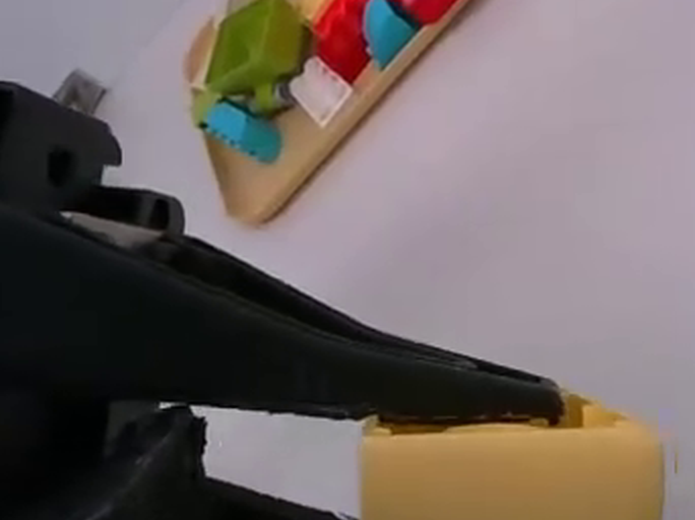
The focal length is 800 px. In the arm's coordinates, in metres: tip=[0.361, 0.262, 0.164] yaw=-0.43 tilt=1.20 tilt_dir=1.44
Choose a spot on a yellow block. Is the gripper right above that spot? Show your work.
Yellow block: pixel (509, 502)
Where the gripper would land: (455, 449)
Offset right in the picture ≈ 0.006 m
Offset up in the picture ≈ -0.007 m
Picture right, in the arm's axes = (cos(yaw), sin(yaw)) = (cos(-0.43), sin(-0.43)) = (0.909, -0.417)
Picture up, in the arm's axes = (-sin(yaw), cos(yaw)) = (0.417, 0.909)
Move = offset right × picture right + offset up × picture up = 0.006 × (0.909, -0.417) + (-0.007) × (0.417, 0.909) = (0.003, -0.009) m
Target = tip + move = (0.361, 0.262) + (0.003, -0.009) = (0.364, 0.253) m
Distance to move = √(0.003² + (-0.009)²) = 0.009 m
Lined up (within 0.02 m)? 0.009 < 0.02, so yes
